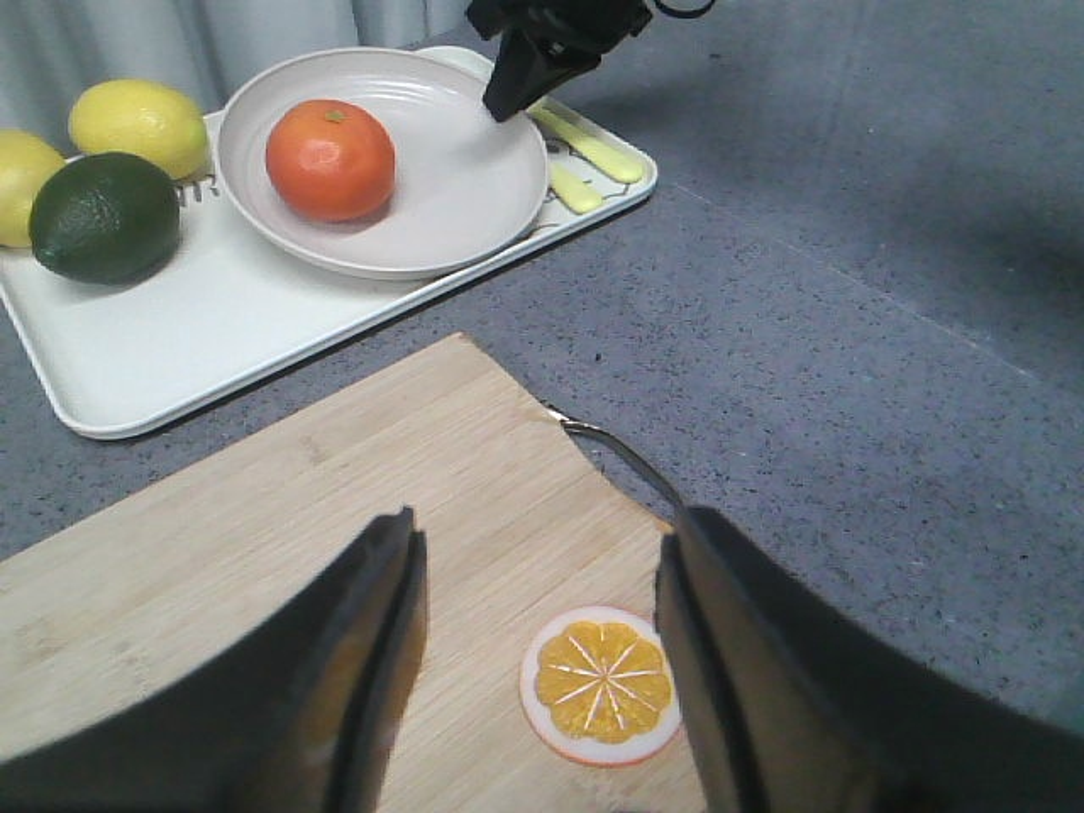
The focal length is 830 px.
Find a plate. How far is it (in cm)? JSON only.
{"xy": [471, 173], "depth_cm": 55.0}
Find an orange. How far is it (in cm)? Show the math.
Position in the image: (329, 156)
Opposite edges: (266, 160), (395, 160)
Size in the image = 395 − 266 = 129 px
True size ≈ 7.3 cm
Depth = focal length × true size ÷ size in the image = 830 × 7.3 ÷ 129 = 47.0 cm
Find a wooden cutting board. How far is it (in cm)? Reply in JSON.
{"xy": [126, 600], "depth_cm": 32.2}
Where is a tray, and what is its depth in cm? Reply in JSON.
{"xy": [126, 359], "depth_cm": 43.4}
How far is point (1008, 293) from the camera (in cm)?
47.0
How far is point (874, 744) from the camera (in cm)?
6.3
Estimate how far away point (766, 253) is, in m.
0.501
